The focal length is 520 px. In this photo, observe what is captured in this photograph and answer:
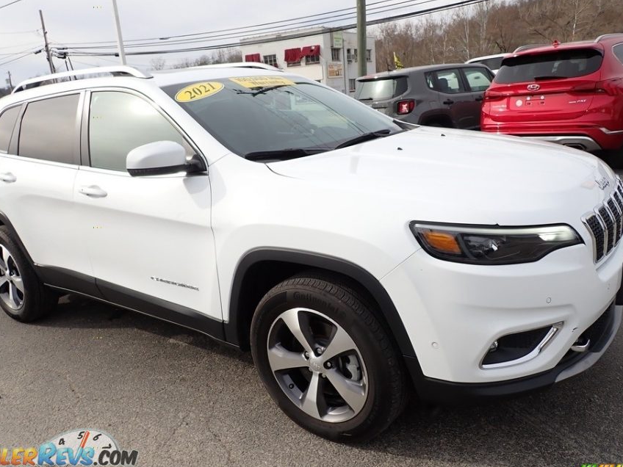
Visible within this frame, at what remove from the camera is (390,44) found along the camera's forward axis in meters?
69.8

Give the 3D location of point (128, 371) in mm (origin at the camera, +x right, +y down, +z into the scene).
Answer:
(-1125, 845, 3168)

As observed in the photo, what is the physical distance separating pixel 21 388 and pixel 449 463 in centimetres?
247

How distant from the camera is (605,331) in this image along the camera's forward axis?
227 cm

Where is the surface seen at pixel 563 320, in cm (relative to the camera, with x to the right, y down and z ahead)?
(94, 32, 197)

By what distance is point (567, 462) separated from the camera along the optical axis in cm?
217

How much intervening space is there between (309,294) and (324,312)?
10 centimetres

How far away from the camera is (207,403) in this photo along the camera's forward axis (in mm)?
2779

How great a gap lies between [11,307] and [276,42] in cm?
5733

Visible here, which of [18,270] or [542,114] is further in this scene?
[542,114]

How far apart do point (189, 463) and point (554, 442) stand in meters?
1.62

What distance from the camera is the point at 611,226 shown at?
228 cm

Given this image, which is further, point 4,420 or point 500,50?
point 500,50

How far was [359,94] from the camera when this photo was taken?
30.4 feet

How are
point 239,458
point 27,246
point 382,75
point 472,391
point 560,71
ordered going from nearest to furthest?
1. point 472,391
2. point 239,458
3. point 27,246
4. point 560,71
5. point 382,75

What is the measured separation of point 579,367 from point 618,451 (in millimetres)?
447

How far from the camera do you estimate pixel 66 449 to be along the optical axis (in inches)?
98.7

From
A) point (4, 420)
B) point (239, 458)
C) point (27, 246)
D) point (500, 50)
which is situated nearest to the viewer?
point (239, 458)

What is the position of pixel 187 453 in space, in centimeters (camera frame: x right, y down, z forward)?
(-57, 102, 240)

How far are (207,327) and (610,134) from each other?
6.01 m

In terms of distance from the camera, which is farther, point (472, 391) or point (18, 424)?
point (18, 424)

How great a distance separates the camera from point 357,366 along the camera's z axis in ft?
7.35

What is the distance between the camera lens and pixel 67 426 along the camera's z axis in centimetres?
266
